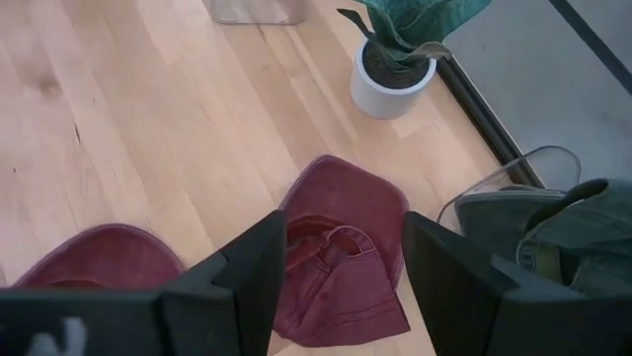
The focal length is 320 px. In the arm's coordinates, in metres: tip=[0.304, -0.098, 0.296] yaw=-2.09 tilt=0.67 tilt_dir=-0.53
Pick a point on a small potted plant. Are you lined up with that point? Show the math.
Small potted plant: at (385, 95)
Where the gripper would land if lowered vertically: (322, 265)
Offset right in the picture: about 0.072 m
Offset up in the picture: about 0.190 m
Picture right, in the arm's axes = (cos(yaw), sin(yaw)) = (cos(-2.09), sin(-2.09)) = (-0.496, -0.868)
Picture up, in the arm's axes = (-sin(yaw), cos(yaw)) = (0.868, -0.496)
Move = offset right * picture right + offset up * picture up = 0.072 * (-0.496, -0.868) + 0.190 * (0.868, -0.496) = (0.129, -0.157) m
Target = tip + move = (0.304, -0.098) + (0.129, -0.157) = (0.433, -0.255) m
Length of the move = sqrt(0.129^2 + (-0.157)^2) = 0.203 m
Lined up (within 0.02 m)? 0.203 >= 0.02, so no
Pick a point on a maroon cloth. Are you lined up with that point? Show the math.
Maroon cloth: at (113, 257)
Where the gripper would land if lowered vertically: (322, 265)
Offset right in the picture: about -0.248 m
Offset up in the picture: about 0.007 m
Picture right, in the arm's axes = (cos(yaw), sin(yaw)) = (cos(-2.09), sin(-2.09)) = (-0.496, -0.868)
Picture up, in the arm's axes = (-sin(yaw), cos(yaw)) = (0.868, -0.496)
Move = offset right * picture right + offset up * picture up = -0.248 * (-0.496, -0.868) + 0.007 * (0.868, -0.496) = (0.129, 0.212) m
Target = tip + move = (0.304, -0.098) + (0.129, 0.212) = (0.433, 0.114) m
Length of the move = sqrt(0.129^2 + 0.212^2) = 0.248 m
Lined up (within 0.02 m)? 0.248 >= 0.02, so no
